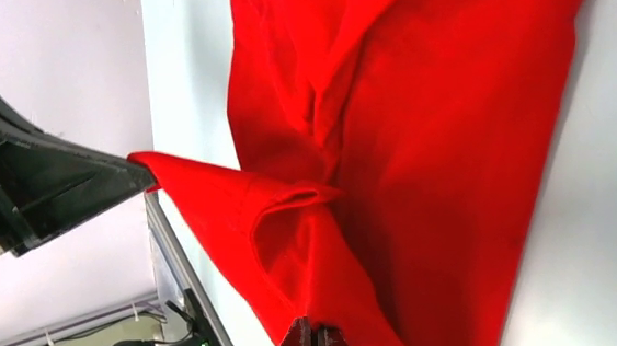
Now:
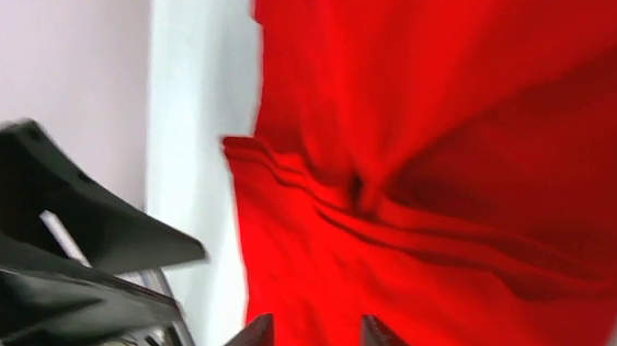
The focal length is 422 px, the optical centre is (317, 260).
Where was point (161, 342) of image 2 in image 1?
[182, 307]
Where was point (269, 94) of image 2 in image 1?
[242, 41]
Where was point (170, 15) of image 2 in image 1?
out of view
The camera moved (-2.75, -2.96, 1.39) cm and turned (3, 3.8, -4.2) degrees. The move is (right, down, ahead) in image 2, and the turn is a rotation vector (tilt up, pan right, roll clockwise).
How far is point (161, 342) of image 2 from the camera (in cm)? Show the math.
In image 1: (182, 307)
Lens distortion: small
Corrected for the turn = (182, 307) rotated by (-3, -3.8, 4.2) degrees = (145, 320)
Disparity in y = 320 − 342 = -22 px
Pixels from centre = 320 − 260 = 60 px
Depth = (focal length × move down − pixels from centre × move ahead) / disparity = (422 × (-2.96) − 60 × 1.39) / (-22) = (-1249.12 − 83.4) / (-22) = -1332.52 / (-22) = 60.6 cm
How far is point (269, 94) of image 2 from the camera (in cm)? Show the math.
In image 1: (242, 41)
Lens distortion: small
Corrected for the turn = (242, 41) rotated by (-3, -3.8, 4.2) degrees = (230, 60)
Disparity in x = 230 − 269 = -39 px
Pixels from centre = 230 − 317 = -87 px
Depth = (focal length × move right − pixels from centre × move ahead) / disparity = (422 × (-2.75) − (-87) × 1.39) / (-39) = (-1160.5 − (-120.93)) / (-39) = -1039.57 / (-39) = 26.7 cm
